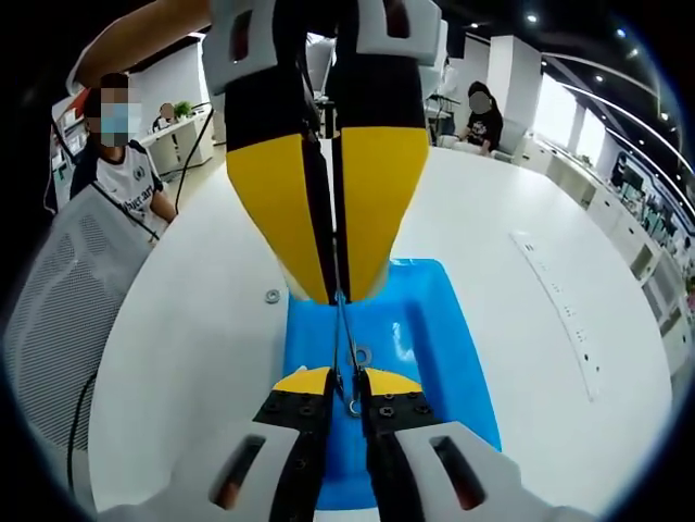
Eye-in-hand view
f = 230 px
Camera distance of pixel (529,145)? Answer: Approx. 206.9 cm.
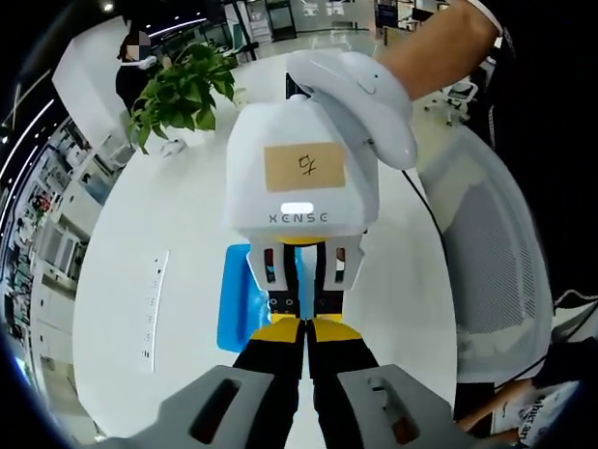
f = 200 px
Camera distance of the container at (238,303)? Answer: Approx. 31.4 cm.
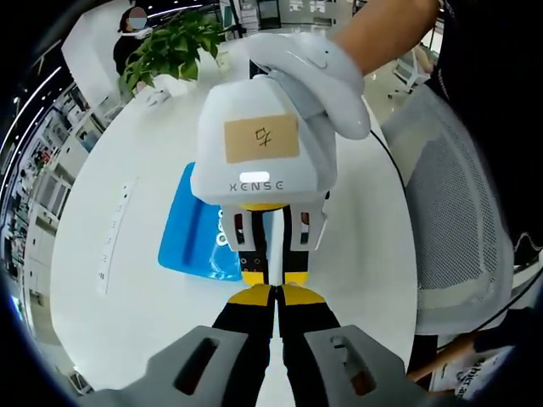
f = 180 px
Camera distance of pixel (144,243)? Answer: Approx. 26.0 cm.
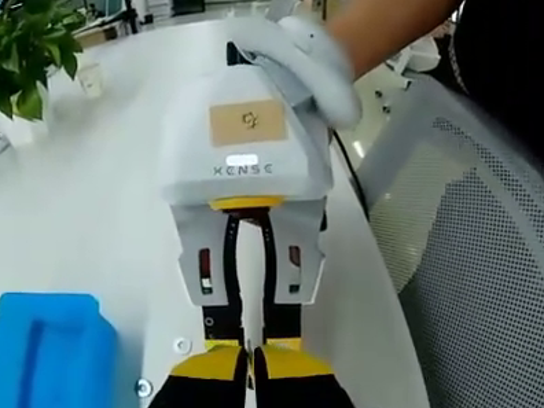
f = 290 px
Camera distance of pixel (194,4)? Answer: Approx. 455.1 cm.
